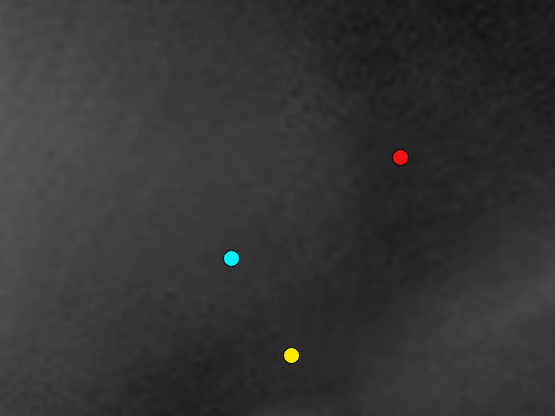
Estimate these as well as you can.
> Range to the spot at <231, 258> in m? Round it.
0.08 m
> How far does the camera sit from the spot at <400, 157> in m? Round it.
0.08 m
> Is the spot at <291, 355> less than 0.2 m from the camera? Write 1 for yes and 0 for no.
1
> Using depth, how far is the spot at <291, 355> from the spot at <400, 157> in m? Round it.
0.03 m
